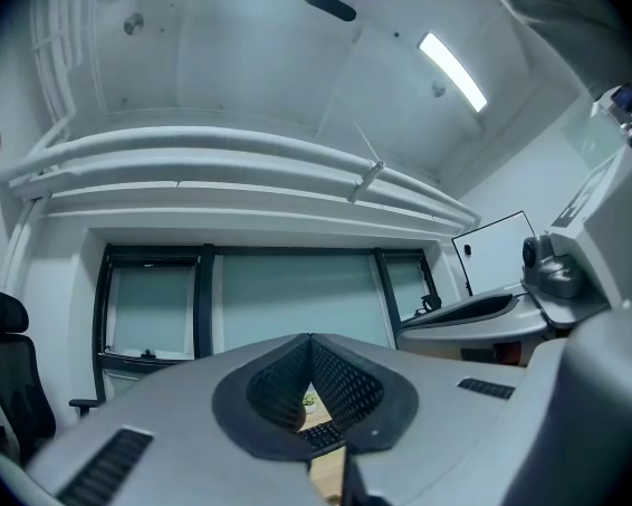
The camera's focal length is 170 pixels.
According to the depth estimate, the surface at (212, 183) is 36.8 inches from the camera.
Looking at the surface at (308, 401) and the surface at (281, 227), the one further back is the surface at (281, 227).
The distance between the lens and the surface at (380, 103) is 58.3 inches.
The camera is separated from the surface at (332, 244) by 59.9 inches.
